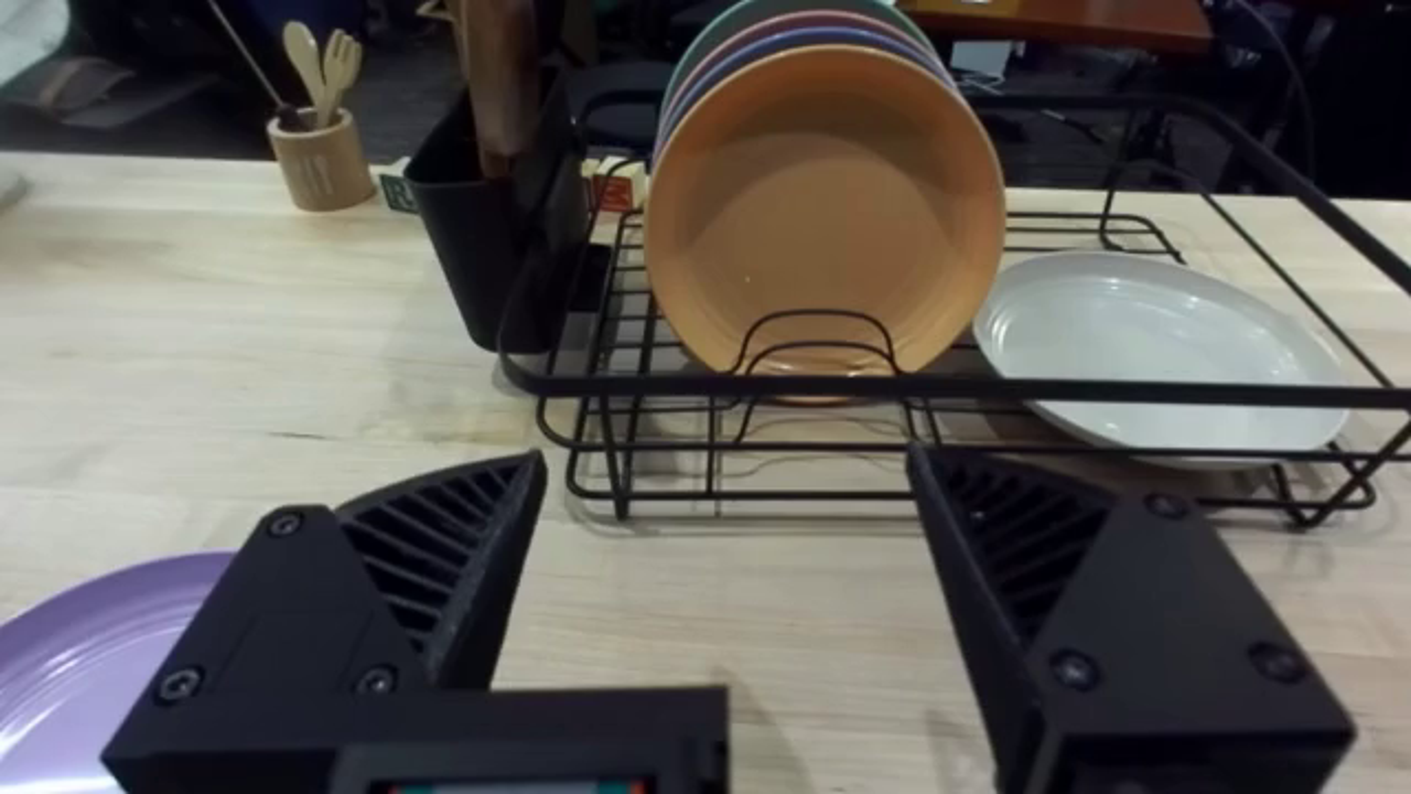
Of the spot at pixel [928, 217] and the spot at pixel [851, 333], the spot at pixel [851, 333] is lower.
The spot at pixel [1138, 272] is 0.037 meters above the table.
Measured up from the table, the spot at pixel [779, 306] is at 0.050 meters.
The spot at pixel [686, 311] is 0.052 meters above the table.
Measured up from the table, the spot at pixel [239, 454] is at 0.000 meters.
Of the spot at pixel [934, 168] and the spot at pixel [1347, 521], the spot at pixel [1347, 521] is lower.
